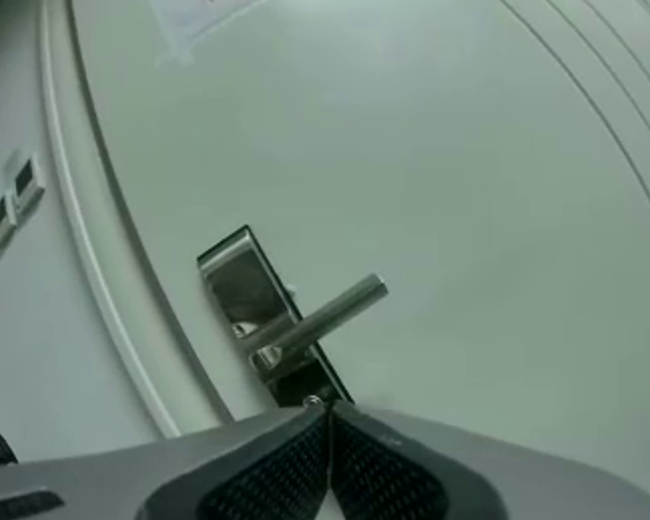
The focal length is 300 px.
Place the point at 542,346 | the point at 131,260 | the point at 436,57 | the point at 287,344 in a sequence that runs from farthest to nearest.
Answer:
the point at 131,260
the point at 436,57
the point at 542,346
the point at 287,344

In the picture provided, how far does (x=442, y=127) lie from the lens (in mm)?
292

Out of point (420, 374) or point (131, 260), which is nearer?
point (420, 374)

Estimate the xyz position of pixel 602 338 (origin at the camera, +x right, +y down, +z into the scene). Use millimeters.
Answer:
(303, 87, 254)

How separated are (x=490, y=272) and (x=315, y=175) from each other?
0.203m

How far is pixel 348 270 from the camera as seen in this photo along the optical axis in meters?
0.298

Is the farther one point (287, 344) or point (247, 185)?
point (247, 185)

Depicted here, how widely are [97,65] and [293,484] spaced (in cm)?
59.6

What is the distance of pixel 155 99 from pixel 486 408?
1.770ft

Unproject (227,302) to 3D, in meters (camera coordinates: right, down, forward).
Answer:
(-0.101, 0.044, 0.305)

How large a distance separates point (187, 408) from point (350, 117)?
38.5cm

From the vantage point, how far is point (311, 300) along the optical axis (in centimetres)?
30.1

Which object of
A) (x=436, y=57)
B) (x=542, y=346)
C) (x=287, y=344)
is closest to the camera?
(x=287, y=344)

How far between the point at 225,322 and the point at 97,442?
1.104ft

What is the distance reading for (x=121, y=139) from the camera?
351 mm

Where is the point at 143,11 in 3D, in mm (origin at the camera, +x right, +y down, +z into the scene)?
(-297, -398, 366)

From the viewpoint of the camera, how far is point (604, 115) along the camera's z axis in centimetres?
26.1

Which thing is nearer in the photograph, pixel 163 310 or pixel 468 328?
pixel 468 328

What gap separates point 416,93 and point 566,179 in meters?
0.191

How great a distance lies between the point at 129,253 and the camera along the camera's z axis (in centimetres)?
35.2

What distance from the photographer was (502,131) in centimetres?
28.2

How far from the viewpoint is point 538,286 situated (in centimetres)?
26.9

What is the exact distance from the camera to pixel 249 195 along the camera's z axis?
31.8 centimetres
